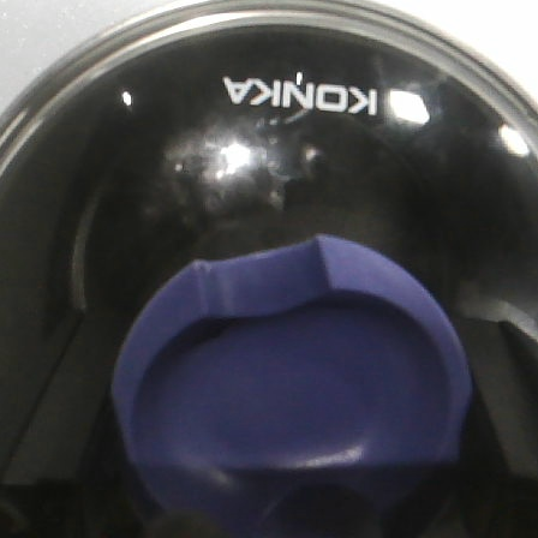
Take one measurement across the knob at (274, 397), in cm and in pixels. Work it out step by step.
Real size ≈ 5.4 cm
Endpoints: (121, 430), (466, 357)
Size in the image = √((466 − 121)² + (430 − 357)²) = 353 px
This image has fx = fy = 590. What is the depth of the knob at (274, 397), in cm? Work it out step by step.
Distance = focal length × real size / size in the image = 590 × 5.4 / 353 = 9.0 cm
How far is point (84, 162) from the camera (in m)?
0.149
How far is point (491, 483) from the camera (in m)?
0.081
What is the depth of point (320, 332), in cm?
9.1
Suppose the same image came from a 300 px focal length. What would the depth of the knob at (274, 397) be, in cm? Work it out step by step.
Distance = focal length × real size / size in the image = 300 × 5.4 / 353 = 4.6 cm
